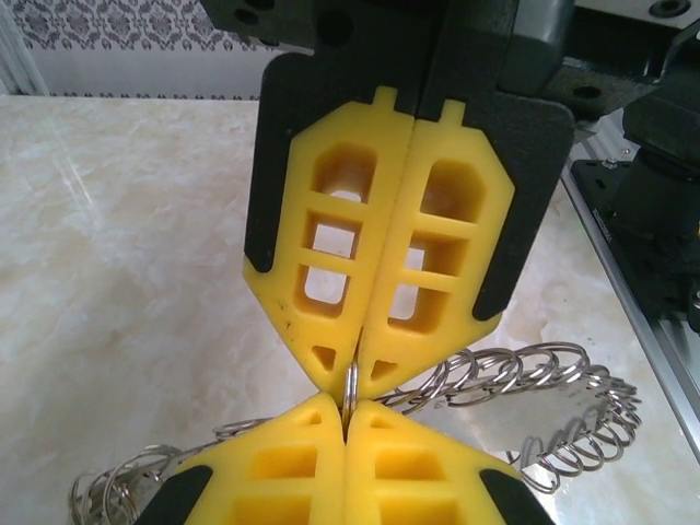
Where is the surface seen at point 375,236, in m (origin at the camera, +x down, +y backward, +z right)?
(-0.005, -0.079, 0.006)

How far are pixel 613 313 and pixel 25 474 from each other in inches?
15.08

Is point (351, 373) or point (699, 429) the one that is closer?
point (351, 373)

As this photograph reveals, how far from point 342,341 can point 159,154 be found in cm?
45.7

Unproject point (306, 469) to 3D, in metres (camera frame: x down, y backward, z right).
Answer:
(0.035, -0.073, -0.006)

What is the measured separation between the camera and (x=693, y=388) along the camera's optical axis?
26.4 cm

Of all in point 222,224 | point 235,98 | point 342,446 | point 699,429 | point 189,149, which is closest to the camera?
point 342,446

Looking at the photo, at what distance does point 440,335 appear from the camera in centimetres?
8.5

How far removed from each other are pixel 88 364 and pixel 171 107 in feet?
1.283

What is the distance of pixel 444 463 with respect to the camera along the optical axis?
0.221 ft

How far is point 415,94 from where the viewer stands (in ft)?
0.237

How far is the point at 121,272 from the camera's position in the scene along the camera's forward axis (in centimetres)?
34.3

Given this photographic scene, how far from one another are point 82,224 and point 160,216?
0.228 ft

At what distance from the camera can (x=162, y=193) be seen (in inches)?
16.55

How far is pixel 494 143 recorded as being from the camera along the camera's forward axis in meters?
0.073

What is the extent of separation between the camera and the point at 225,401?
0.861 ft
